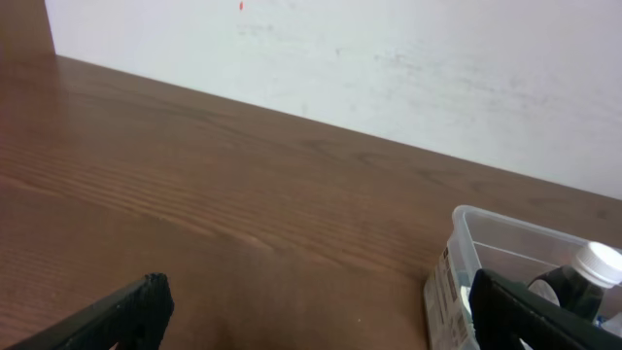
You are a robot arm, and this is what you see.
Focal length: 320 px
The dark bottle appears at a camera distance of 25 cm.
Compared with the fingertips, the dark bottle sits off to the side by 20 cm right.
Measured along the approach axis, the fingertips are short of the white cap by 11 cm.
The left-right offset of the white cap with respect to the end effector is 21 cm right.
